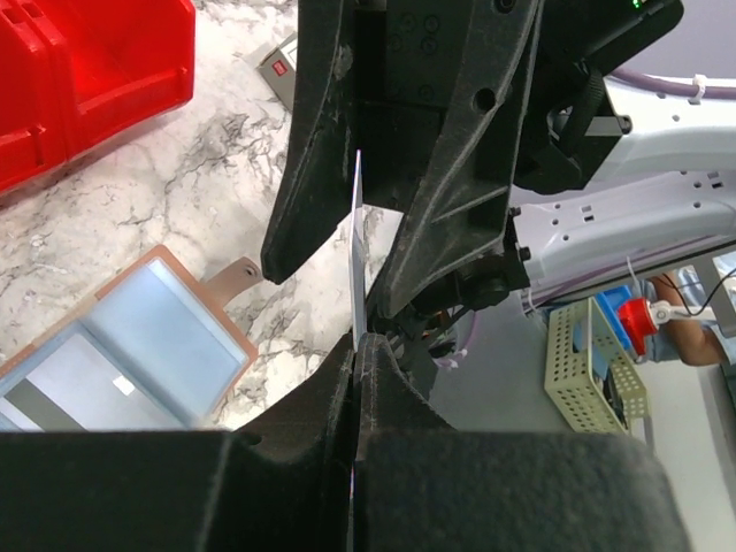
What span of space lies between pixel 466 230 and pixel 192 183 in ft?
0.840

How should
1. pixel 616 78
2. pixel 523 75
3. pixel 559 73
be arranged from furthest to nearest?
pixel 616 78, pixel 559 73, pixel 523 75

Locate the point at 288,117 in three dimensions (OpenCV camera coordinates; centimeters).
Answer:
(-8.1, -16.0, 51.0)

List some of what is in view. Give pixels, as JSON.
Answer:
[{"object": "card", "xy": [358, 246]}]

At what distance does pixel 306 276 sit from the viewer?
17.95 inches

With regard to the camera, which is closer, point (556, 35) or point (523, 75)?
point (523, 75)

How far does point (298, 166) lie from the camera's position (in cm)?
18.8

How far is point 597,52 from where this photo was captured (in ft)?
0.854

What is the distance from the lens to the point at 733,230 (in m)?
0.413

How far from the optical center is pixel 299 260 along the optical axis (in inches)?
7.79

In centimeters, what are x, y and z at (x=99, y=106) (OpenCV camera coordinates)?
(-15.4, -9.8, 29.2)

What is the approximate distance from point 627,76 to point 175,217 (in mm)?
325

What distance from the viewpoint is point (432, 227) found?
17.8cm

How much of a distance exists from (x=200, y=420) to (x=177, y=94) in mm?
223

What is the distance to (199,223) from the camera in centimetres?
38.0

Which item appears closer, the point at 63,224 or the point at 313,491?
the point at 313,491

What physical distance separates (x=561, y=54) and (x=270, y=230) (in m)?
0.178

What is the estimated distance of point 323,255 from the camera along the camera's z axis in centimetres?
48.3
